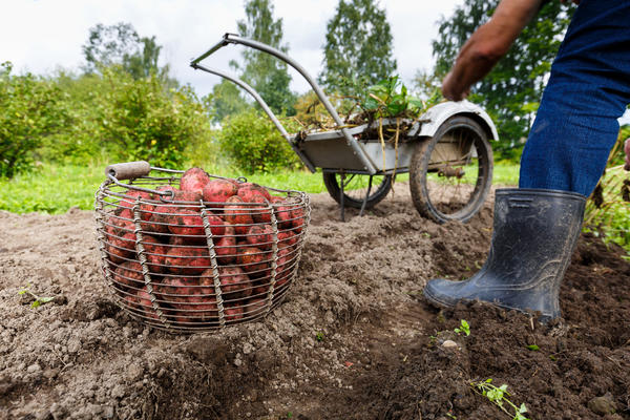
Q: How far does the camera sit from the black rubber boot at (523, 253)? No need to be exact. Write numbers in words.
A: seventy-nine centimetres
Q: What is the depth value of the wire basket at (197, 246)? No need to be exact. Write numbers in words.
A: sixty-six centimetres
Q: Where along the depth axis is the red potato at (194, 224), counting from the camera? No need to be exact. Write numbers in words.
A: sixty-five centimetres
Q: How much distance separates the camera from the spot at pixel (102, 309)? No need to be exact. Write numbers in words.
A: seventy-five centimetres
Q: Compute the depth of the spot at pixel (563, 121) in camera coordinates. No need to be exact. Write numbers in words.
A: seventy-two centimetres
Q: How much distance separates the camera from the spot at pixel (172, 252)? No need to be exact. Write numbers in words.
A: sixty-five centimetres
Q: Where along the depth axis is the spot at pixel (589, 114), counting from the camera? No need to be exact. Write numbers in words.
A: seventy-one centimetres
